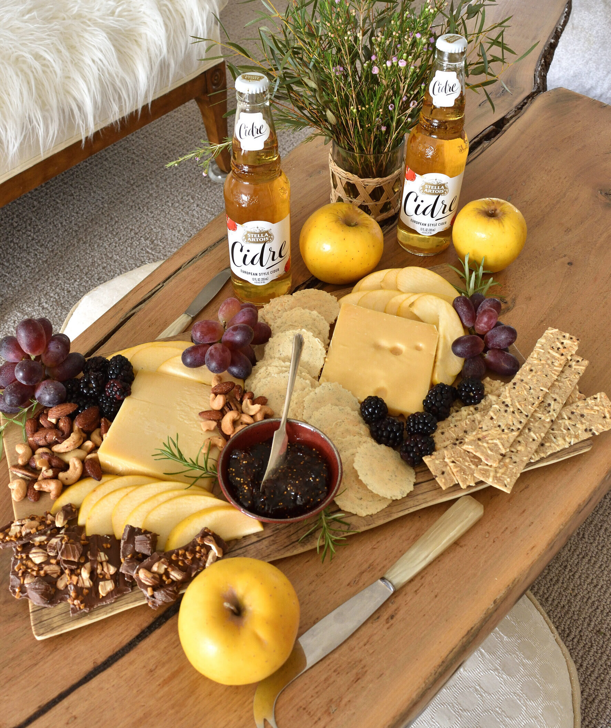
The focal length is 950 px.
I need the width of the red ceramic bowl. I'd put it at 9.1 centimetres.
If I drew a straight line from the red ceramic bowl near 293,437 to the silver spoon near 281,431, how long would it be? They're about 2.2 centimetres apart.
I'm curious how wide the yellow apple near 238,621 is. Around 7.7 centimetres across.
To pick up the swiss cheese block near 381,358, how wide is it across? 8.9 centimetres, roughly.
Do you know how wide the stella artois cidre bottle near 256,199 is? Just about 5.4 centimetres.
